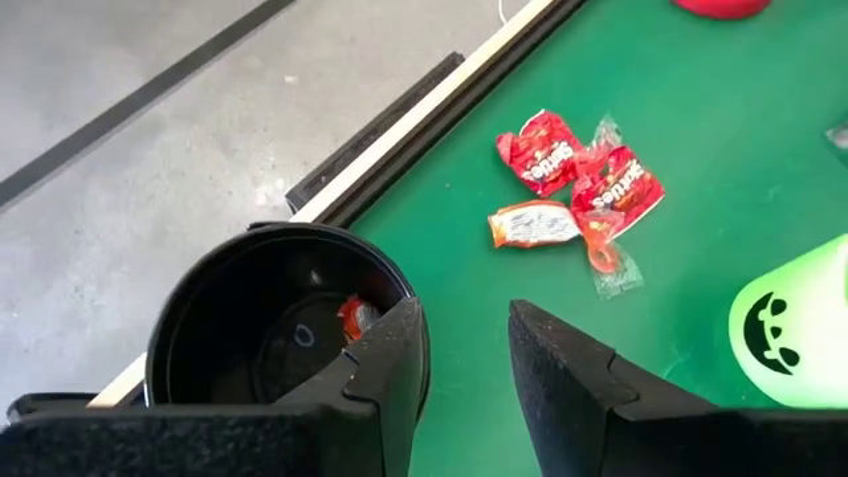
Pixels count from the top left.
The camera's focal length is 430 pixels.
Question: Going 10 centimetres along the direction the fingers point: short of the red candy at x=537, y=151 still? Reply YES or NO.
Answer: YES.

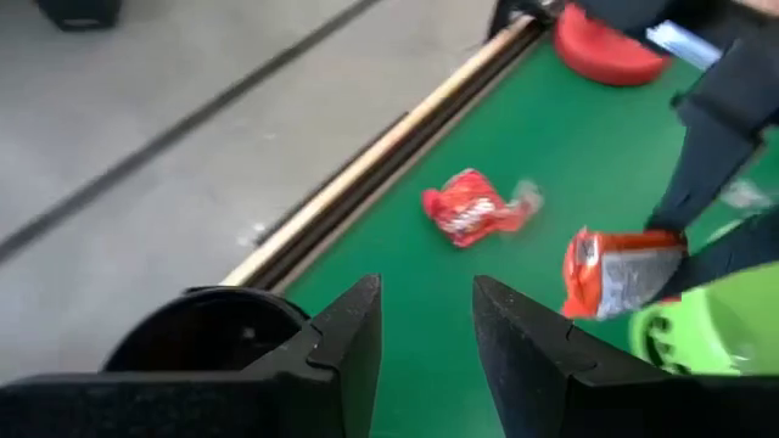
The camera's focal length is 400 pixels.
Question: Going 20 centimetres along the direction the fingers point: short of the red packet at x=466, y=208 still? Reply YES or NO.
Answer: YES.

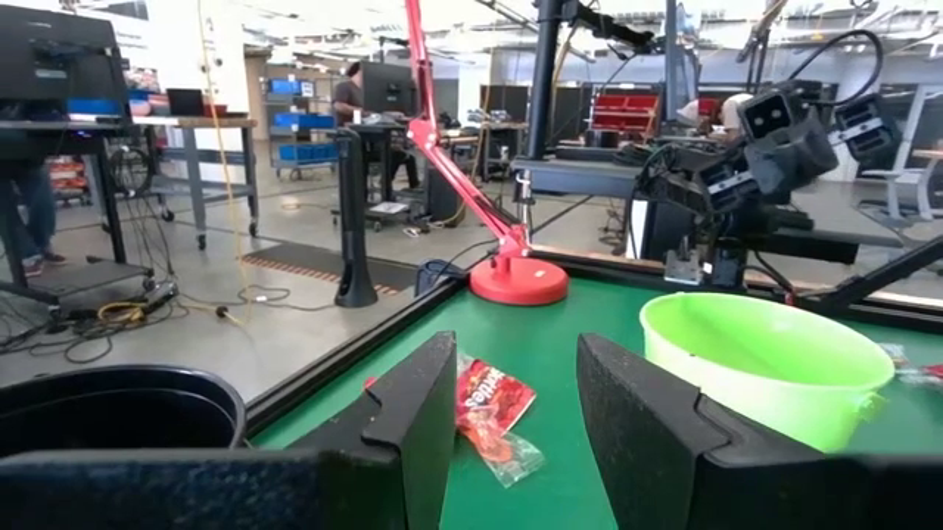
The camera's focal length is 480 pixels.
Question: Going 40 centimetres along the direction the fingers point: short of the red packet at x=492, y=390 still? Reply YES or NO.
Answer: NO.

